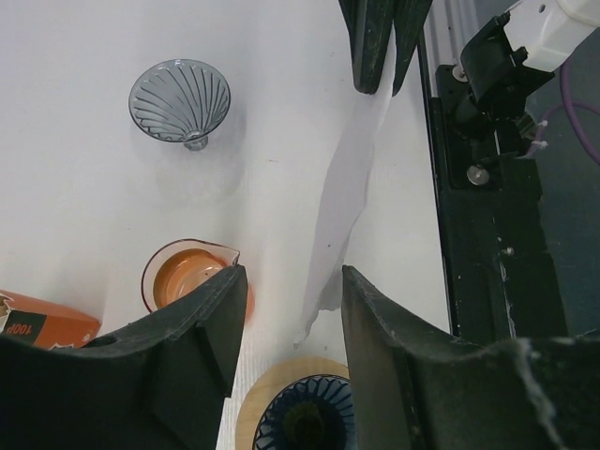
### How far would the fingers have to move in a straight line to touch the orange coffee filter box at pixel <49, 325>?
11.2 inches

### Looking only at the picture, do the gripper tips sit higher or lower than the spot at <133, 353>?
higher

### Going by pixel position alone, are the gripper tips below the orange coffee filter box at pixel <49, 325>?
no

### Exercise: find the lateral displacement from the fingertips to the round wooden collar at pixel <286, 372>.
0.4 inches to the left

